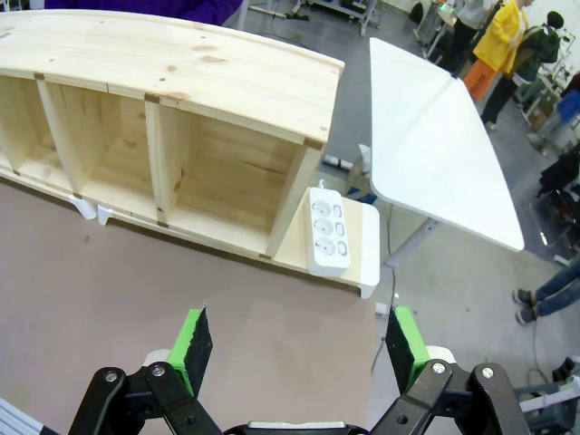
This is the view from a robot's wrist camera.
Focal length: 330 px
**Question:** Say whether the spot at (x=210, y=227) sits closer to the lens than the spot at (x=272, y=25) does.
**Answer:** Yes.

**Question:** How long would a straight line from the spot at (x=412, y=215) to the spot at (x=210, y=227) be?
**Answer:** 1.89 m.

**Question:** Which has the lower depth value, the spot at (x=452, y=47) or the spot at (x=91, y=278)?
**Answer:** The spot at (x=91, y=278).

